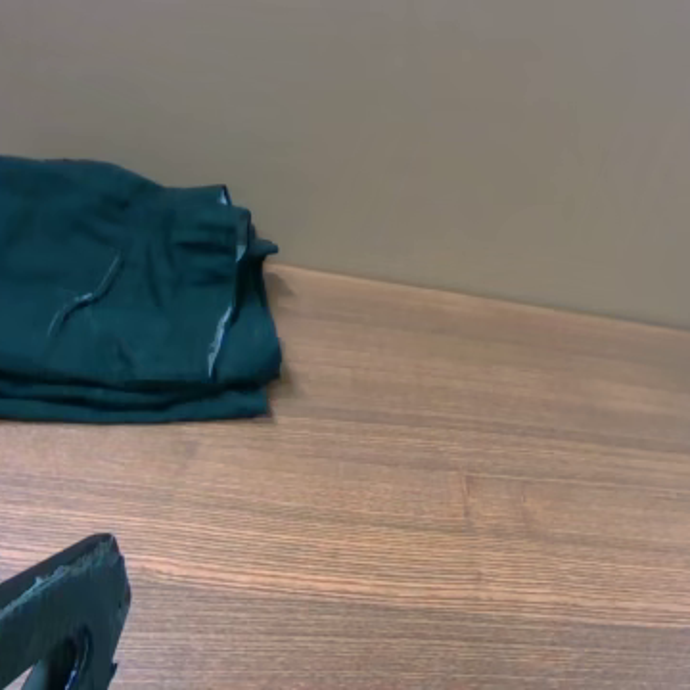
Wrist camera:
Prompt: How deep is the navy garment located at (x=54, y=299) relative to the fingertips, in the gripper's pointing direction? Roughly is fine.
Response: I'd say 32 centimeters.

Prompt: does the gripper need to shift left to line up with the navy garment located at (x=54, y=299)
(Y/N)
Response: Y

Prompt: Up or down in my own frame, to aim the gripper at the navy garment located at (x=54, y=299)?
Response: Move down.

